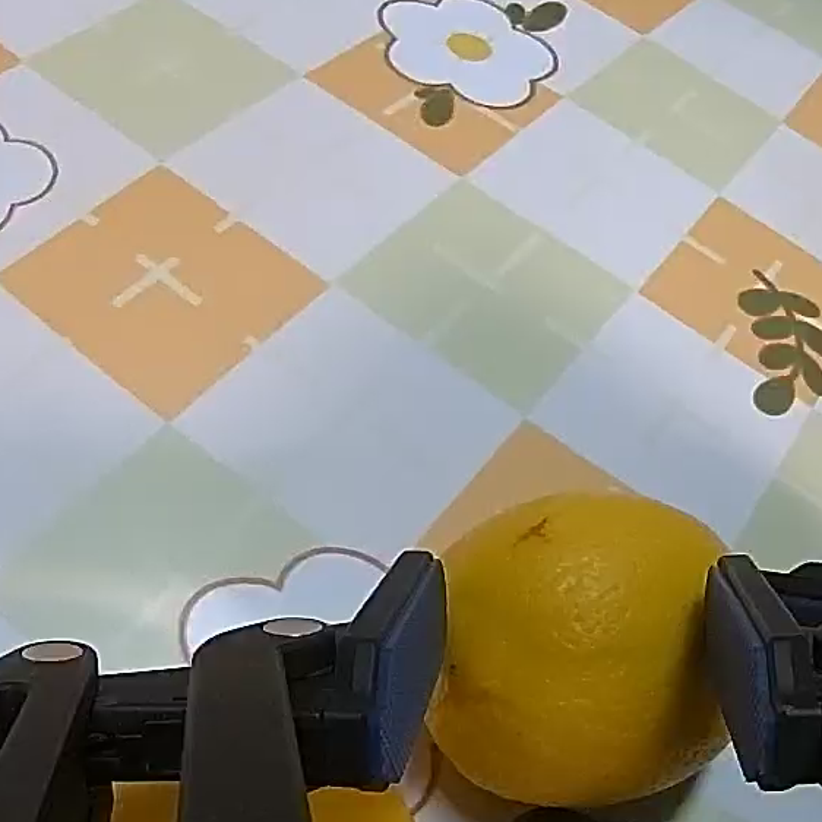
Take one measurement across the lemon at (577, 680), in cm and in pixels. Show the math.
Real span ≈ 4.9 cm
Opposite edges: (577, 495), (577, 805)
Span in the image = 805 - 495 = 310 px
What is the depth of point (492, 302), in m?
0.263
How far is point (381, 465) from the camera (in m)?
0.224
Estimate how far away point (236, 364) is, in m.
0.227
